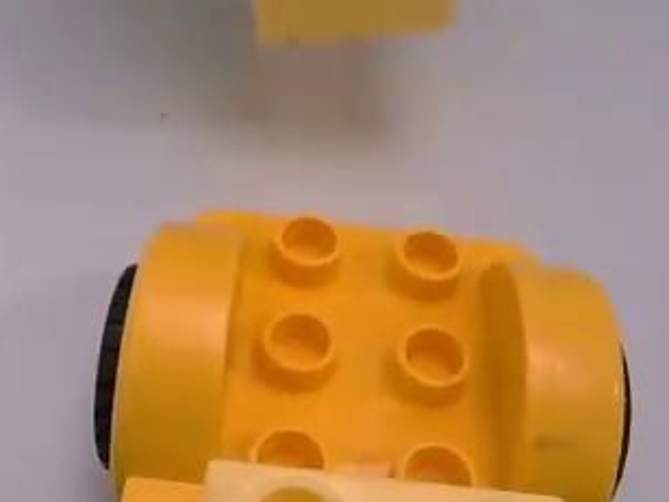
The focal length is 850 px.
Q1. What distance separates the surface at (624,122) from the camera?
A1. 176mm.

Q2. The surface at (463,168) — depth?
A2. 161mm.

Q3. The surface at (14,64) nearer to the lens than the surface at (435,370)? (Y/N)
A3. N.

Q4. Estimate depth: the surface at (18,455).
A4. 111mm.

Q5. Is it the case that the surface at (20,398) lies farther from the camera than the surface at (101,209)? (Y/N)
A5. N.

